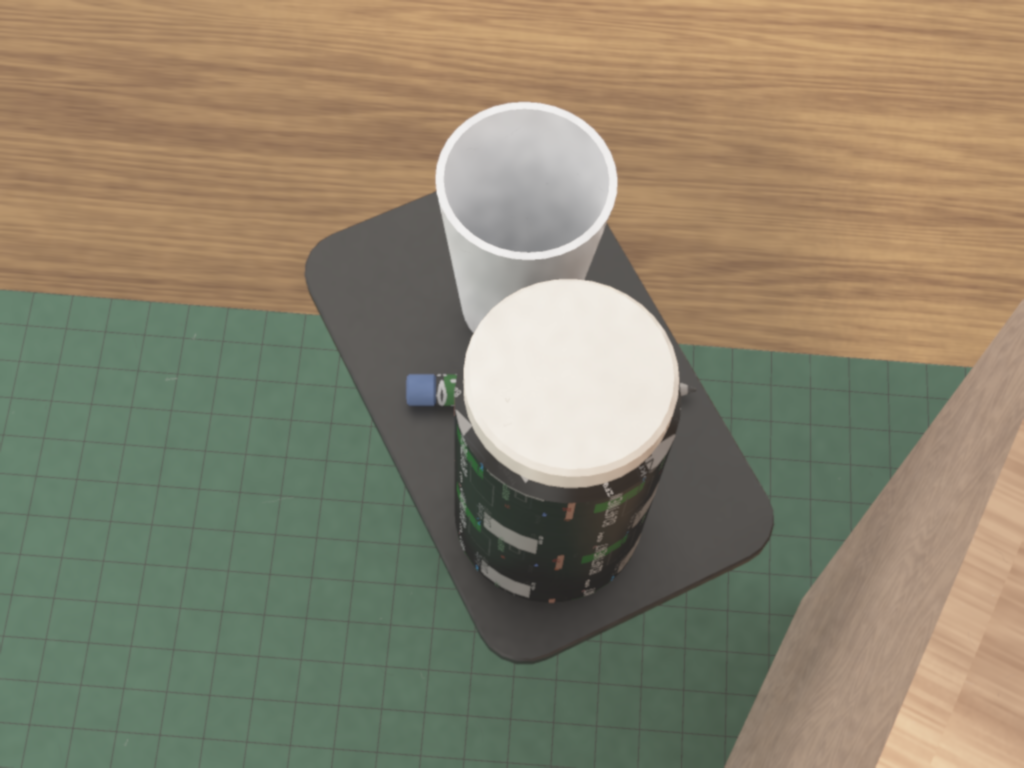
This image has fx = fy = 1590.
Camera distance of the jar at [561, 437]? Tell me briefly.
Estimated at 54.0 centimetres.
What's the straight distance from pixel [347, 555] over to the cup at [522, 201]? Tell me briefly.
Estimated: 24.8 centimetres.
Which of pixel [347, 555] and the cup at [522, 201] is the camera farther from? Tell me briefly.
Farther: pixel [347, 555]
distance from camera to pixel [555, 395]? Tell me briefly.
Maybe 54.6 centimetres.
